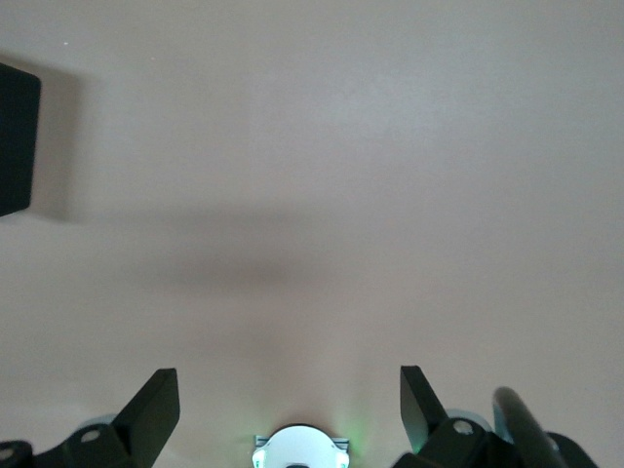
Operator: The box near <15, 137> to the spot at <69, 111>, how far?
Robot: Around 8.9 cm
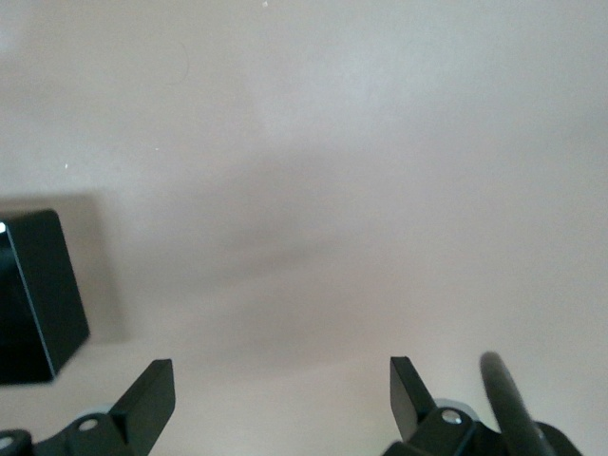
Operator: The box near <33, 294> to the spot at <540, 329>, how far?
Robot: Around 74.2 cm
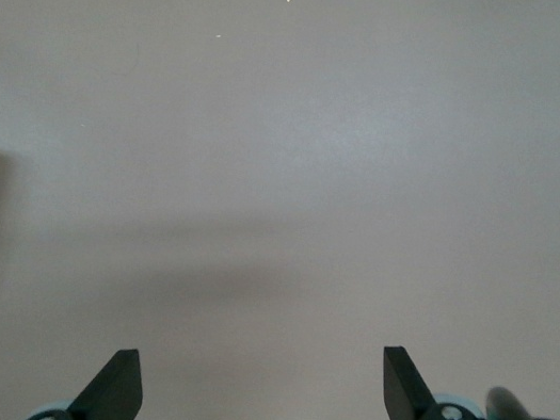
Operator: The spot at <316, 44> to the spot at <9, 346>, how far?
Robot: Around 66.5 cm
